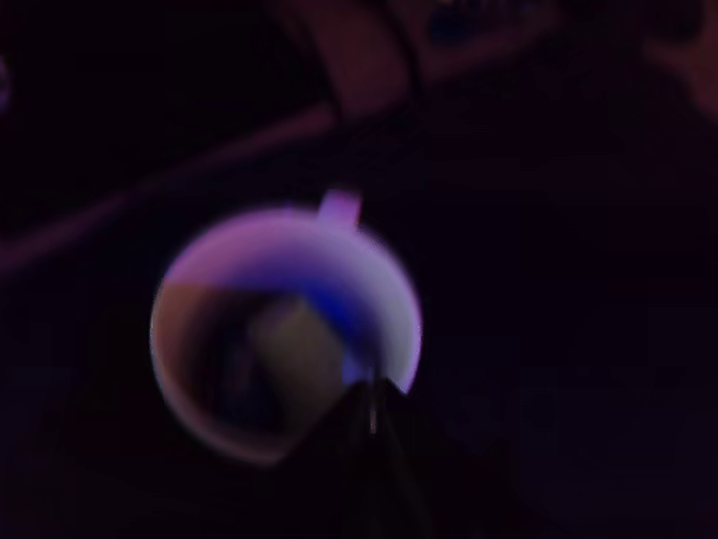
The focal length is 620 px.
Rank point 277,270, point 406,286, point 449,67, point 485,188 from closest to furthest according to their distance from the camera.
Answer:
point 406,286 → point 277,270 → point 485,188 → point 449,67

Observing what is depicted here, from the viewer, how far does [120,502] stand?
22.8cm

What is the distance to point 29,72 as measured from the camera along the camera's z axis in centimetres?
30.9

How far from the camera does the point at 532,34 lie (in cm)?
37.8

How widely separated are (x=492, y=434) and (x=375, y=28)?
239mm

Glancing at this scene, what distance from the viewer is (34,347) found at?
0.811ft

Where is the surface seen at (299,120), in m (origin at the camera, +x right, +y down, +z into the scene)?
(-0.031, -0.078, 0.324)

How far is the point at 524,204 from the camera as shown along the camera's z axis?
314 millimetres

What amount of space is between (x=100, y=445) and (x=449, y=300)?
15.5 cm

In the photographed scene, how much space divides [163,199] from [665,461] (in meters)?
0.24

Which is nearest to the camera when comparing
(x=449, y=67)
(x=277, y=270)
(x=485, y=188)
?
(x=277, y=270)

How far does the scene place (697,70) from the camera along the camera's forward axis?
39.0 centimetres

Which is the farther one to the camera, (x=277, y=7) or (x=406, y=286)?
(x=277, y=7)

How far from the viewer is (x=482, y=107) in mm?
337

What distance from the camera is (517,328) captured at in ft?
0.93

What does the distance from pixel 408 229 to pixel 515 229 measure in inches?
2.09

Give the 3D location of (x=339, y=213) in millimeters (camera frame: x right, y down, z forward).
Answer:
(-7, -20, 216)

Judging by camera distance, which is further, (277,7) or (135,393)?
(277,7)

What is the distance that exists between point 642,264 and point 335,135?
6.41 inches

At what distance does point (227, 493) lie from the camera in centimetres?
23.5

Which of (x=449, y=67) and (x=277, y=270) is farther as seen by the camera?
(x=449, y=67)

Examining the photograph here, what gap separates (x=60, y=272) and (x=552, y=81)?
0.27m

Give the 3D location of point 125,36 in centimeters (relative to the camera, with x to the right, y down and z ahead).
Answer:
(-12.5, -12.5, 33.3)
